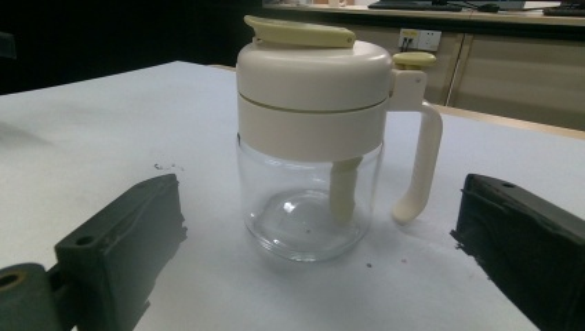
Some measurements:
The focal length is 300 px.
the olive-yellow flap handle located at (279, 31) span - 5 cm
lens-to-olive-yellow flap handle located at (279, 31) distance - 13 cm
